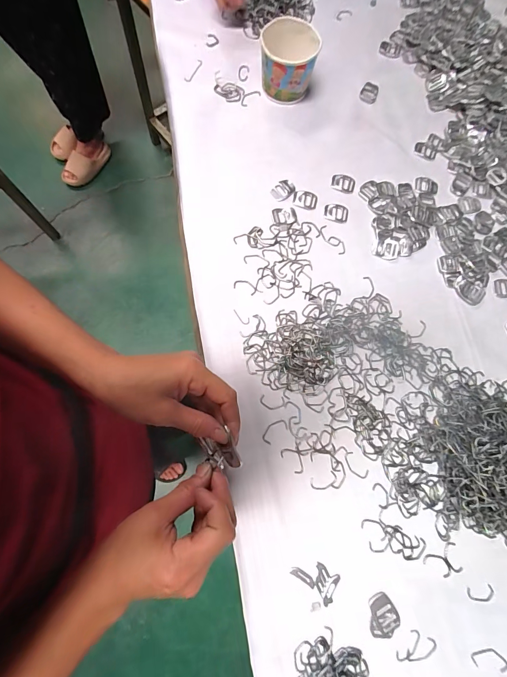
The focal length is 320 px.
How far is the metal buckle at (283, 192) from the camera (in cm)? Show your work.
Opposite edges: (273, 198), (292, 183)
True size ~ 3.9 cm
Apparent size = sqrt((292 - 273)**2 + (198 - 183)**2) = 24 px
Depth = focal length * true size / apparent size = 320 * 3.9 / 24 = 52.0 cm
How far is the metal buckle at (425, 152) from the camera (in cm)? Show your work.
Opposite edges: (414, 151), (436, 151)
True size ~ 3.9 cm
Apparent size = 436 - 414 = 22 px
Depth = focal length * true size / apparent size = 320 * 3.9 / 22 = 56.7 cm
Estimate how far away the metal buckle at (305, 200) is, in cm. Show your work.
Opposite edges: (293, 200), (317, 200)
True size ~ 3.9 cm
Apparent size = 317 - 293 = 24 px
Depth = focal length * true size / apparent size = 320 * 3.9 / 24 = 52.0 cm
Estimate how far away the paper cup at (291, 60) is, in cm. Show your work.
Opposite edges: (290, 16), (290, 103)
True size ~ 14.4 cm
Apparent size = 103 - 16 = 87 px
Depth = focal length * true size / apparent size = 320 * 14.4 / 87 = 53.0 cm
